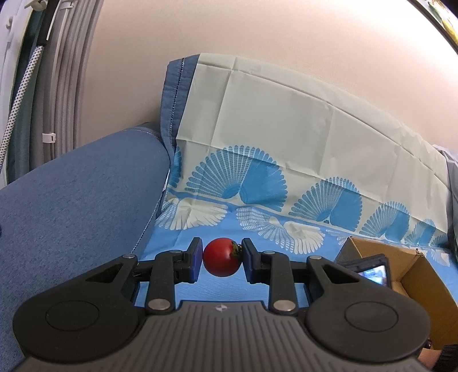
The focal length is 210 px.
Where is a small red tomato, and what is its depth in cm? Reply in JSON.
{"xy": [221, 257], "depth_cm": 13.3}
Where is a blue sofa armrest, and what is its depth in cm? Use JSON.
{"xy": [77, 200], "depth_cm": 21.5}
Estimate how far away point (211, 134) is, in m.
0.52
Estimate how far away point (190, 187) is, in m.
0.56
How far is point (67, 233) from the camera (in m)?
0.18
